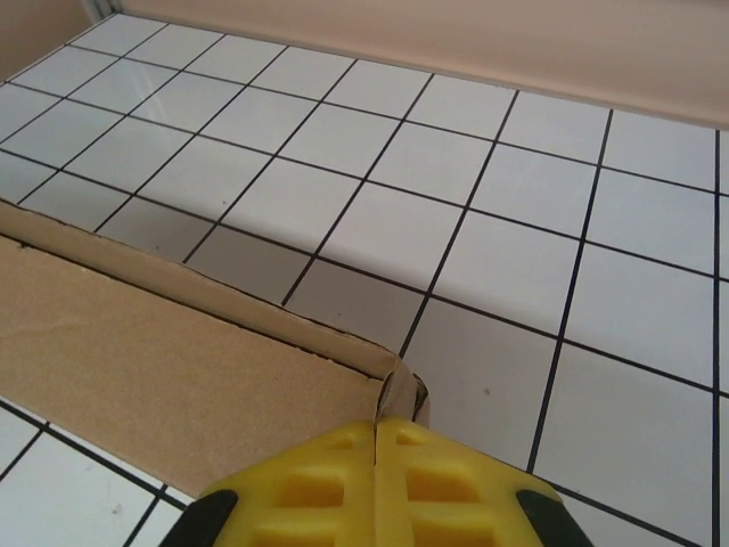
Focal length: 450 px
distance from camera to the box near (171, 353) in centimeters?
It's 14.2 centimetres away.
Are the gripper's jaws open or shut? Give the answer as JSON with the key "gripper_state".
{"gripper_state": "shut"}
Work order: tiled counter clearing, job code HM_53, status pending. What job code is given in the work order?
The job code is HM_53.
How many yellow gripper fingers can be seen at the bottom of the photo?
Two yellow fingers
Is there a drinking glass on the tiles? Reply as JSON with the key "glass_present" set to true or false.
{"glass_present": false}
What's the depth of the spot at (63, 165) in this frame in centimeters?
Depth: 46.2 centimetres.
